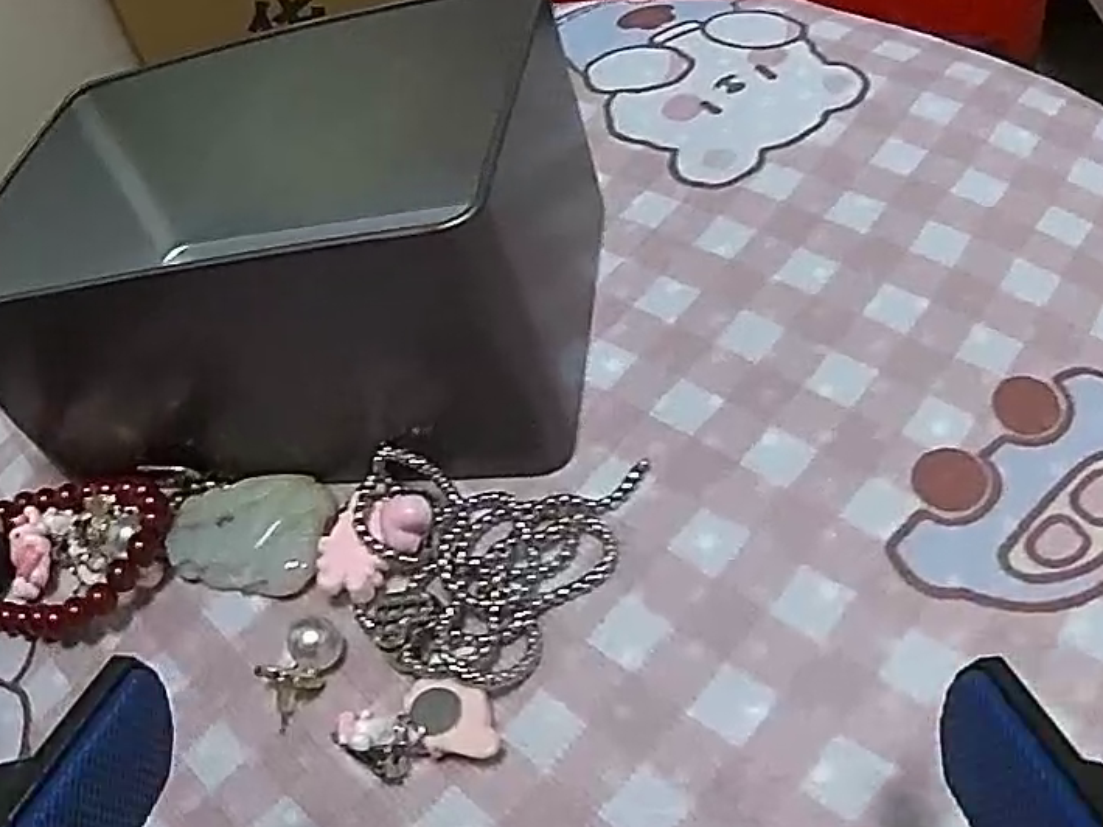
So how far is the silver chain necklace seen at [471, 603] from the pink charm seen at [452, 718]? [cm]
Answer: Approximately 2.4 cm
